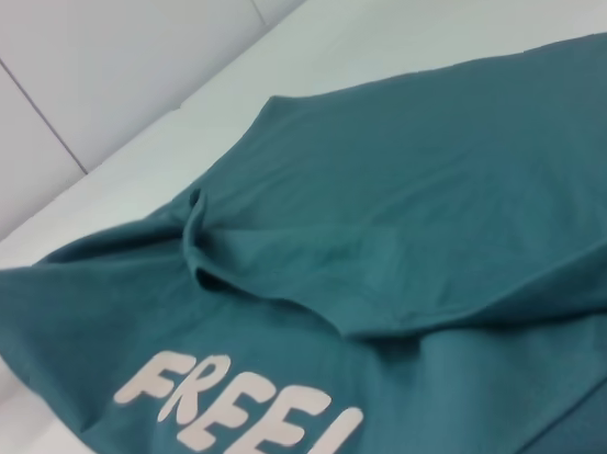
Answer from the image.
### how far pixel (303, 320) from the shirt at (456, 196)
~128 mm

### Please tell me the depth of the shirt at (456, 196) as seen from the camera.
~427 mm

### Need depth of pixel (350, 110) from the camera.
~611 mm

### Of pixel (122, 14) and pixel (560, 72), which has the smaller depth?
Pixel (560, 72)

